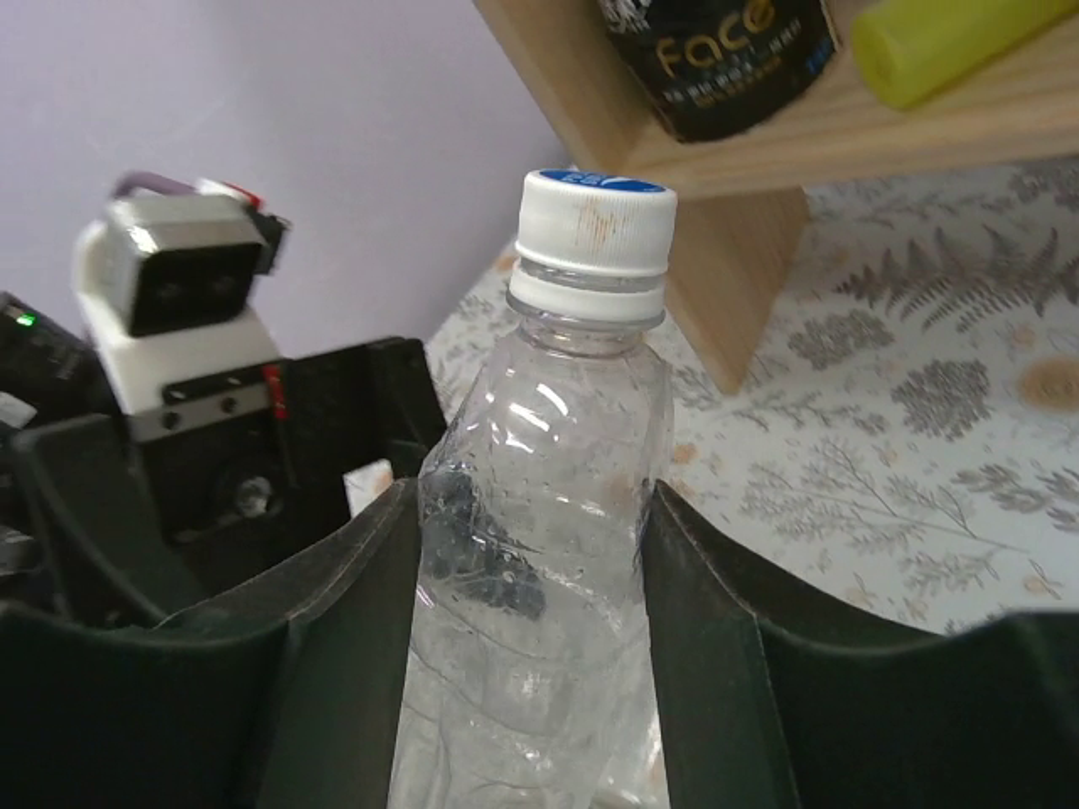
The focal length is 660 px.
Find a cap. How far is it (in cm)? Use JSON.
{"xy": [601, 228], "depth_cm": 12.4}
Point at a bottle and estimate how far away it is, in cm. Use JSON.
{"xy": [530, 624], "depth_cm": 15.3}
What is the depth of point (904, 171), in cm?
28.6
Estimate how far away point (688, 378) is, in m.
0.554
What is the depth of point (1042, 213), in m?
0.463
